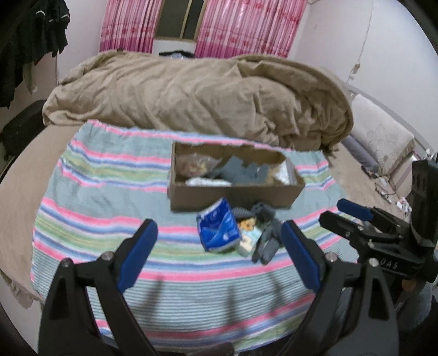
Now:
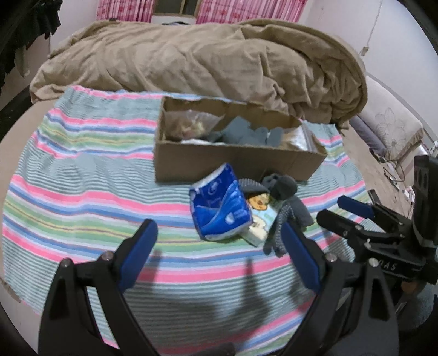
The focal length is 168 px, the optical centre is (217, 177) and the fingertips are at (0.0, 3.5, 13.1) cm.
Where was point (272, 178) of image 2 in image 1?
[259, 206]
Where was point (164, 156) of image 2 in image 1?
[178, 193]
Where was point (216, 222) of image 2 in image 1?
[217, 238]
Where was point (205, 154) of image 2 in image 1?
[208, 191]
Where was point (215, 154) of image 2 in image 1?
[215, 191]
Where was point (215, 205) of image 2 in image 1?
[215, 227]
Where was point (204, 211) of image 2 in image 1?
[208, 231]
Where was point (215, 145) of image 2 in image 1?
[215, 185]
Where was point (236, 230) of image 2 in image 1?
[230, 244]
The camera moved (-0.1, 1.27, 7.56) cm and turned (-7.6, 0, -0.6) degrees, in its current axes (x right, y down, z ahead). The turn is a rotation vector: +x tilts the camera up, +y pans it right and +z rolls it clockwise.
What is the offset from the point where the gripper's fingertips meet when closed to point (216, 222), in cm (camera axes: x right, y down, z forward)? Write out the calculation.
In image 1: (217, 238)
Lens distortion: small
With the camera's turn undone = (217, 238) rotated by (7.6, 0, 0.6) degrees = (216, 214)
Parallax in y = 214 - 222 = -8 px, too small to triangulate
Depth ~ 16.4 cm
Right of the camera = (x - centre x) * depth / focal length = (216 - 217) * 16.4 / 168 = -0.1 cm
Down from the camera = (y - centre y) * depth / focal length = (222 - 177) * 16.4 / 168 = 4.4 cm
Offset = (right, down, depth) - fingertips = (-0.1, 4.4, 16.4) - (0.0, 3.5, 13.1) = (-0.1, 0.9, 3.3) cm
If I closed now, would that point be between the fingertips? no
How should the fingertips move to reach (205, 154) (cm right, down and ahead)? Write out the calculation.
In image 1: (208, 191)
Lens distortion: too large to triangulate
Depth ~ 18.2 cm
Right of the camera = (x - centre x) * depth / focal length = (205 - 217) * 18.2 / 168 = -1.3 cm
Down from the camera = (y - centre y) * depth / focal length = (154 - 177) * 18.2 / 168 = -2.5 cm
Offset = (right, down, depth) - fingertips = (-1.3, -2.5, 18.2) - (0.0, 3.5, 13.1) = (-1.3, -6.0, 5.1) cm
If I closed now, would that point be between the fingertips? no
